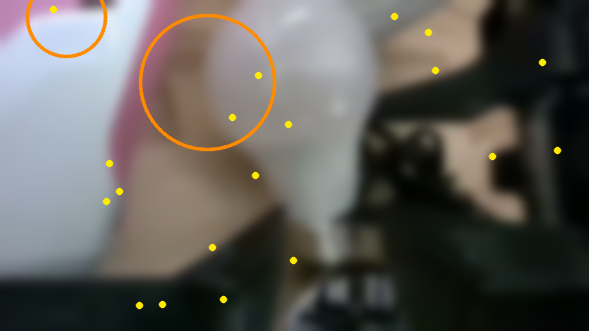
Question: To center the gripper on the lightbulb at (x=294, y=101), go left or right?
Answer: Left.

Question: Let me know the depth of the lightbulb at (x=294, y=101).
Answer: Approx. 0.087 m.

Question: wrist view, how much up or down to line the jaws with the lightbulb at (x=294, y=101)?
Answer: Up by 0.044 m.

